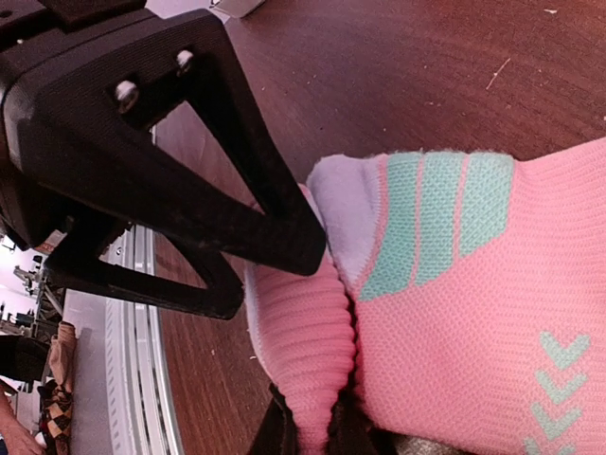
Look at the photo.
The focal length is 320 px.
Is the spot at pixel [55, 73] in front of the spot at pixel [115, 347], as seen from the camera? True or false?
=> True.
Depth difference? the spot at pixel [378, 223] vs. the spot at pixel [536, 219]. A rough figure will do.
=> 0.02 metres.
camera to the spot at pixel [484, 41] distance pls
A rough figure will do.
=> 0.11 metres.
Camera distance of the spot at pixel [552, 137]? A rough figure will do.
=> 0.08 metres.
I'd like the distance from the camera to the spot at pixel [131, 337]. A rough figure will do.
=> 0.24 metres.
How much is the distance from the spot at pixel [536, 219] to the spot at pixel [484, 41]? A rough figure will do.
=> 0.09 metres.
In three-dimensional space, how far apart are the spot at pixel [131, 337] and the spot at pixel [552, 137]? A rough figure will do.
=> 0.31 metres.
